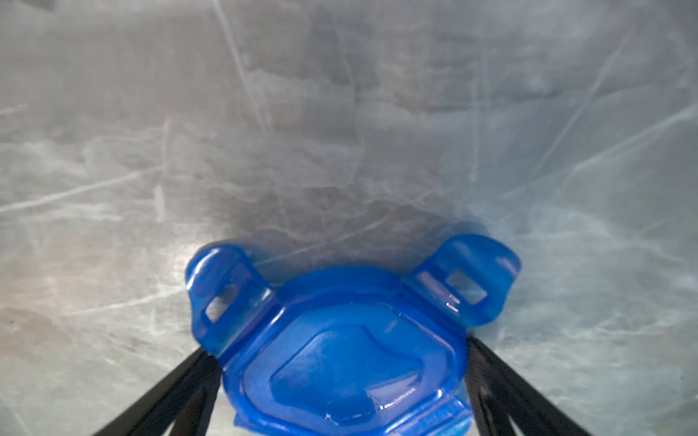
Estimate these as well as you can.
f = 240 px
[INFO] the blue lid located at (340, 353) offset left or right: left by 0.1 centimetres
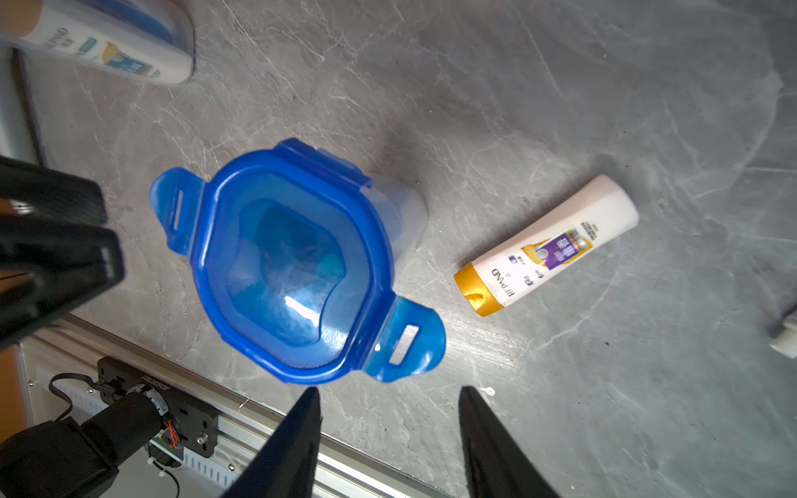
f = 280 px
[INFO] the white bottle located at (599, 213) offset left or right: right by 13.2 centimetres
